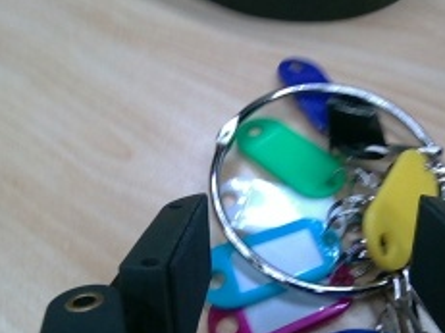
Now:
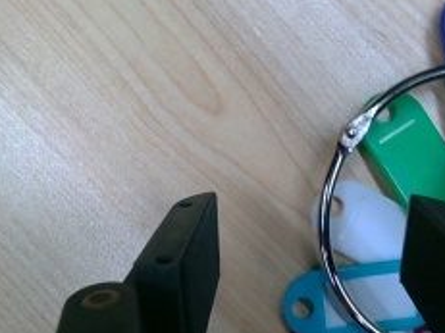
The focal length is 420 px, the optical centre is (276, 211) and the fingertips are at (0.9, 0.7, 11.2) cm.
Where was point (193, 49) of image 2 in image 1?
[107, 124]
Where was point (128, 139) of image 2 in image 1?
[56, 188]
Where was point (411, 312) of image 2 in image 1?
[316, 264]
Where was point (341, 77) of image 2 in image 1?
[219, 119]
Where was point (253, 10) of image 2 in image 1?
[150, 97]
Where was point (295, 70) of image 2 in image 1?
[185, 122]
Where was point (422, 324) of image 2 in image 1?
[331, 270]
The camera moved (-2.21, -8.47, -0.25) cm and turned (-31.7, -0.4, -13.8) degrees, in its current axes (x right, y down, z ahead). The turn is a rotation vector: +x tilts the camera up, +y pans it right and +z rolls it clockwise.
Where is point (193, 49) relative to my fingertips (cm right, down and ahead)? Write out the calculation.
In image 1: (107, 124)
Lens distortion: small
Corrected for the turn = (107, 124) rotated by (31.7, 0.4, 13.8) degrees = (117, -245)
Disparity in y = -245 - 49 = -294 px
Pixels from centre = -245 - 211 = -456 px
Depth = (focal length * move down - pixels from centre * move ahead) / disparity = (420 * (-8.47) - (-456) * (-0.25)) / (-294) = (-3557.4 - 114) / (-294) = -3671.4 / (-294) = 12.5 cm
Right of the camera = (x - centre x) * depth / focal length = (193 - 276) * 12.5 / 420 = -2.5 cm
Down from the camera = (y - centre y) * depth / focal length = (49 - 211) * 12.5 / 420 = -4.8 cm
From the fingertips = (right, down, depth) - fingertips = (-2.5, -4.8, 12.5) - (0.9, 0.7, 11.2) = (-3.4, -5.5, 1.3) cm
If I closed now, would that point be between the fingertips? no
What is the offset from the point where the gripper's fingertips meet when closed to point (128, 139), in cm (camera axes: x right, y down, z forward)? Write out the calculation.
In image 1: (56, 188)
Lens distortion: small
Corrected for the turn = (56, 188) rotated by (31.7, 0.4, 13.8) degrees = (50, -152)
Disparity in y = -152 - 139 = -291 px
Pixels from centre = -152 - 211 = -363 px
Depth = (focal length * move down - pixels from centre * move ahead) / disparity = (420 * (-8.47) - (-363) * (-0.25)) / (-291) = (-3557.4 - 90.75) / (-291) = -3648.15 / (-291) = 12.5 cm
Right of the camera = (x - centre x) * depth / focal length = (128 - 276) * 12.5 / 420 = -4.4 cm
Down from the camera = (y - centre y) * depth / focal length = (139 - 211) * 12.5 / 420 = -2.1 cm
From the fingertips = (right, down, depth) - fingertips = (-4.4, -2.1, 12.5) - (0.9, 0.7, 11.2) = (-5.3, -2.8, 1.3) cm
If I closed now, would that point be between the fingertips? no
